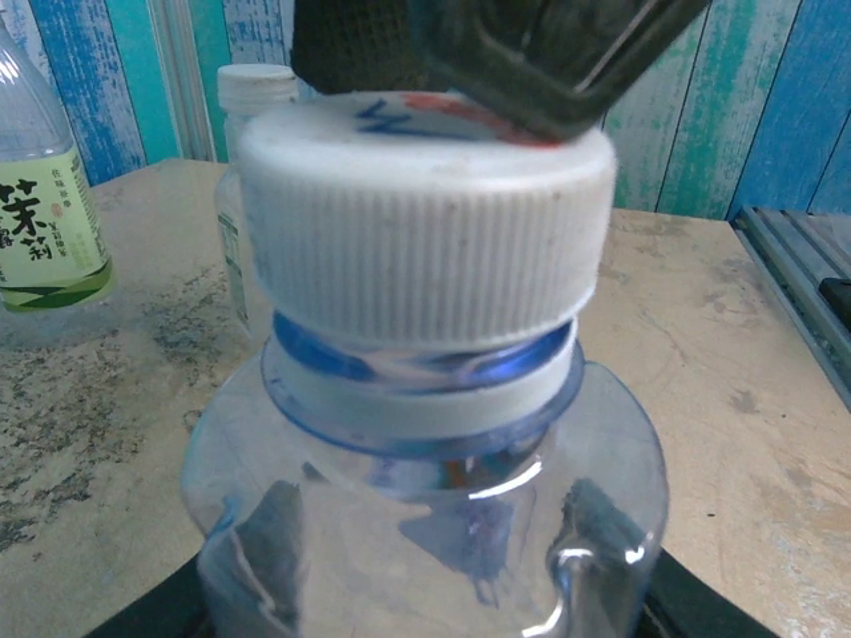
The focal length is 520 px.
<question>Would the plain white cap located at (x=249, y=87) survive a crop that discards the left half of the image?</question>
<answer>no</answer>
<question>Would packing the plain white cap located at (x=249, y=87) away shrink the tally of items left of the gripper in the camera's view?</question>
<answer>yes</answer>
